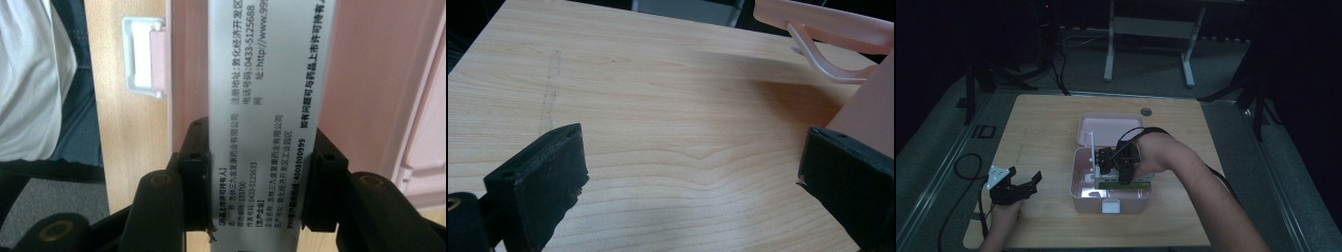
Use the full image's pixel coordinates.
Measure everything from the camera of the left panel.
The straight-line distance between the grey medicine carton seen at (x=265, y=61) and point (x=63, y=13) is 28.2cm.
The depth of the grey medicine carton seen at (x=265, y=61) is 6.4cm.
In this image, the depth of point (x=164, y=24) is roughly 14.0cm.
